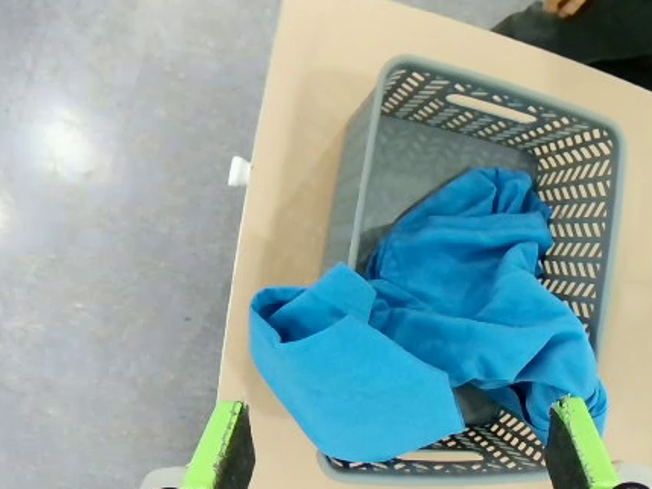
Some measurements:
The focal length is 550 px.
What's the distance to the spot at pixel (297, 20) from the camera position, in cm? 47.7 centimeters
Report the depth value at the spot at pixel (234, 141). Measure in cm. 132.7 centimeters
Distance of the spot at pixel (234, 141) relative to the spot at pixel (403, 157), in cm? 89.8 centimeters
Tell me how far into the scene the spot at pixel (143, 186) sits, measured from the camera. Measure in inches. 50.5 inches
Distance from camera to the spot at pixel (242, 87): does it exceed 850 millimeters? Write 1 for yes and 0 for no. 1
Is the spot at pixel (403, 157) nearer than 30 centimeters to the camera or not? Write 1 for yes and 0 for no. 0
